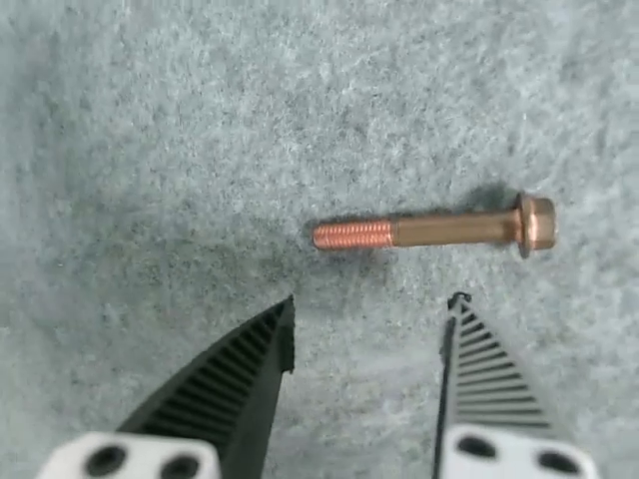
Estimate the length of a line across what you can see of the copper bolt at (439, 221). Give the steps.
Physical size: about 6.0 cm
Opposite edges: (357, 219), (555, 225)
Apparent size = sqrt((555 - 357)^2 + (225 - 219)^2) = 198 px
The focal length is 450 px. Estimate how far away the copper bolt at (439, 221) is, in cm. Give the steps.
Depth = focal length * physical size / apparent size = 450 * 6.0 / 198 = 13.6 cm
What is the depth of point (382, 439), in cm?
16.7
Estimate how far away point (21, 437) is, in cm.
21.4
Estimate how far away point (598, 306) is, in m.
0.14
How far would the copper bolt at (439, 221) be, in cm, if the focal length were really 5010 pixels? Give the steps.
Depth = focal length * physical size / apparent size = 5010 * 6.0 / 198 = 151.8 cm
